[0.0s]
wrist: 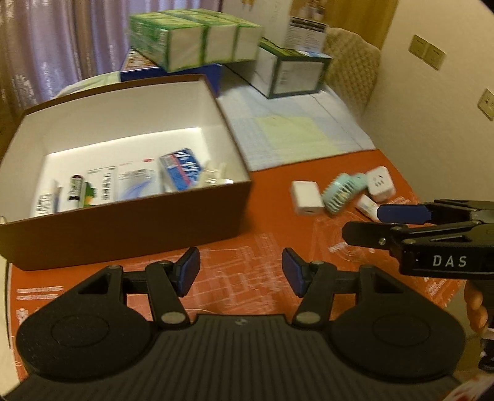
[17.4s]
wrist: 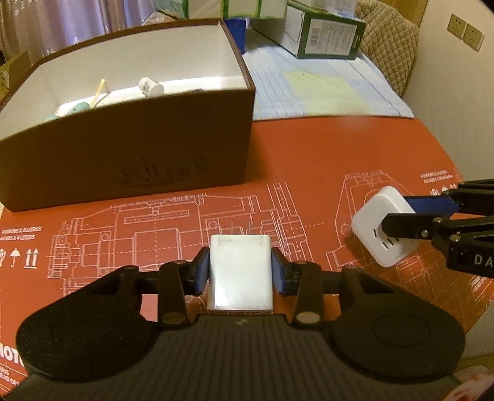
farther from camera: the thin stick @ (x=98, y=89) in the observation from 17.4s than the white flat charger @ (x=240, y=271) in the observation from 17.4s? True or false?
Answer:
true
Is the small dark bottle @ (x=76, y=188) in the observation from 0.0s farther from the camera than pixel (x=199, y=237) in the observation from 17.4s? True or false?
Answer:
true
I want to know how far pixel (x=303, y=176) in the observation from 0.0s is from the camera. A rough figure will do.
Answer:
384 mm
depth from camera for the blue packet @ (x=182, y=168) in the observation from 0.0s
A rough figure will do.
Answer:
308 mm
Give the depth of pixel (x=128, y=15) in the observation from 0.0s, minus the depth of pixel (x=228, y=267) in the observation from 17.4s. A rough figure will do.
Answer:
718 mm
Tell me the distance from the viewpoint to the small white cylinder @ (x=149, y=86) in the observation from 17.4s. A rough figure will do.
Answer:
296 mm
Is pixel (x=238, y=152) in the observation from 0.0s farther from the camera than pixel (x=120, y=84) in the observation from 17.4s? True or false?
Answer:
false
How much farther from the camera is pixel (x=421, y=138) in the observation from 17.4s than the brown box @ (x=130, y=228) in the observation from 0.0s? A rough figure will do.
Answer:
123 mm
